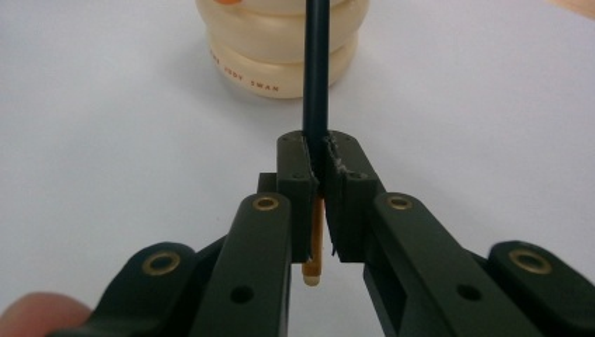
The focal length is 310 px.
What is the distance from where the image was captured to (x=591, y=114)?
0.700 ft

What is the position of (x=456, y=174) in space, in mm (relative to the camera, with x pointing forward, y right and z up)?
(189, 100, -4)

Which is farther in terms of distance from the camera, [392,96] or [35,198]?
[392,96]

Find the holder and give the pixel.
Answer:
(277, 59)

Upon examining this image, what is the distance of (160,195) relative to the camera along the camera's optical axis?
0.579 feet

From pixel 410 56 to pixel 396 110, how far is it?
53mm

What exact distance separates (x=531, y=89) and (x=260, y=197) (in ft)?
0.793

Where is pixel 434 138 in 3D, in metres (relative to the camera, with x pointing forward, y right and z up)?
(0.200, 0.091, 0.020)

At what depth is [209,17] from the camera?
0.537ft

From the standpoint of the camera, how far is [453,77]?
22.4 cm

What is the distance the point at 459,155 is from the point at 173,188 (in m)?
0.179

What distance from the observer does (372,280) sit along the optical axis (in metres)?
0.076

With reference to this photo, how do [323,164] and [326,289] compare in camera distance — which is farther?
[326,289]

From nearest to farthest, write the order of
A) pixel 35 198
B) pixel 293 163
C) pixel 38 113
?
pixel 293 163 < pixel 35 198 < pixel 38 113

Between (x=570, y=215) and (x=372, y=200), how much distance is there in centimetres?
17.6

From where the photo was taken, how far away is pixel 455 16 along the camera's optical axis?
0.253 metres

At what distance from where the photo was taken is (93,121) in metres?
0.196

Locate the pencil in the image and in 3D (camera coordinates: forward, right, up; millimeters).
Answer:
[316, 77], at (84, 5, 25)

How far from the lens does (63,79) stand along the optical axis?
0.686ft
